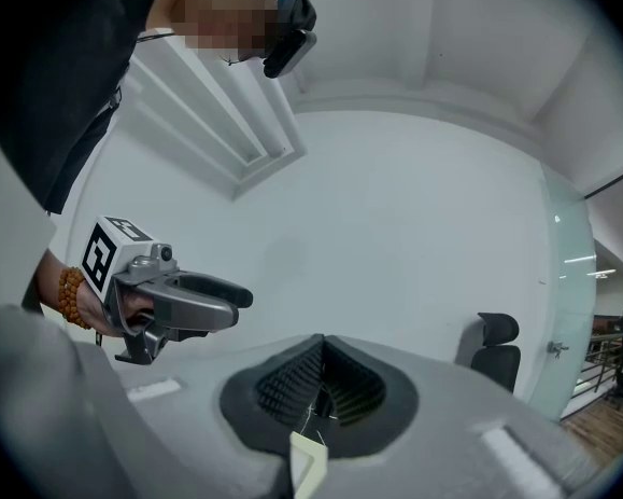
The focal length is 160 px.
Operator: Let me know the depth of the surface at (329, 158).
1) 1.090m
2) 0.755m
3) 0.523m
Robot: 1
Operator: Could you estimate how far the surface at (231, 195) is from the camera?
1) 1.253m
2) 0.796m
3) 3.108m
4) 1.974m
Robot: 1
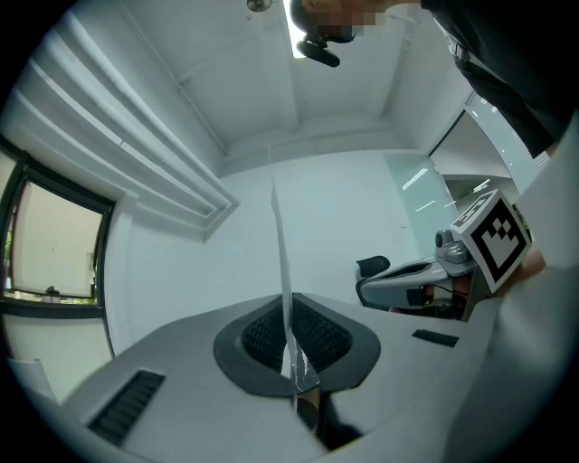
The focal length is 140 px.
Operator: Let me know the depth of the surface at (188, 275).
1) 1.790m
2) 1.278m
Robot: 2
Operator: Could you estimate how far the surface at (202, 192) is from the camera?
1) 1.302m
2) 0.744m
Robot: 1
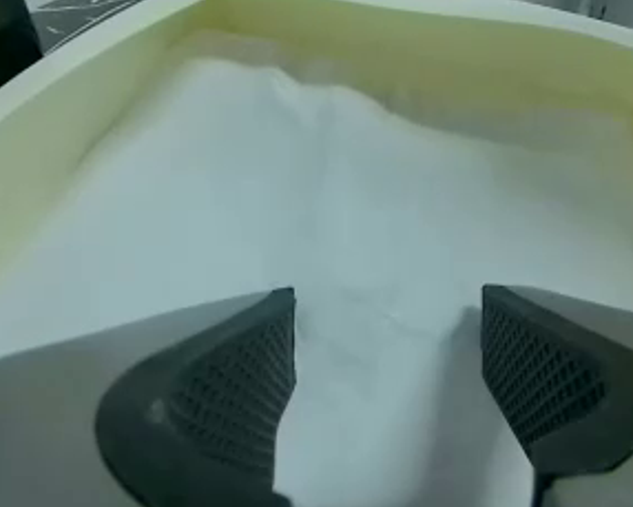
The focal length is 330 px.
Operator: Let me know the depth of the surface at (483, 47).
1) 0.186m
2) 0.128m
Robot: 2
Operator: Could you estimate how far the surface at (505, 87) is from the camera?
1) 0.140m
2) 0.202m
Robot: 1
